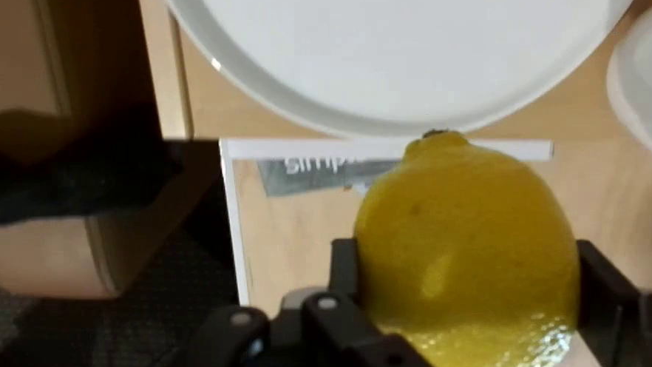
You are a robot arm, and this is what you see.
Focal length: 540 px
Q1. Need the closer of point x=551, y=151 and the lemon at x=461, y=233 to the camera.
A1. the lemon at x=461, y=233

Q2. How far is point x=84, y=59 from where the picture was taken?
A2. 0.40 meters

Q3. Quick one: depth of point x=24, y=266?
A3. 0.45 meters

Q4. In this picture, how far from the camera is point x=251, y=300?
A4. 0.43 meters

